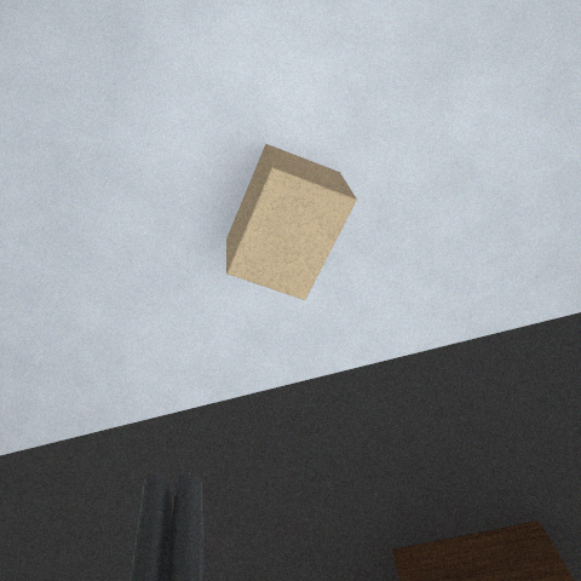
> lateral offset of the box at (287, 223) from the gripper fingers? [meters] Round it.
Roughly 0.06 meters right for the box at (287, 223).
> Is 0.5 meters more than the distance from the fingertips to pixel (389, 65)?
yes
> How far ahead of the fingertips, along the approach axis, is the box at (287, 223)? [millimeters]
Estimated 292 millimeters.
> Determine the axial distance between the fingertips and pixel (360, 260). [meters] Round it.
0.36 meters.
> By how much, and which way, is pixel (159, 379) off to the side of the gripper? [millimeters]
Just about 46 millimeters left.
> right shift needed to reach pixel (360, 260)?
yes
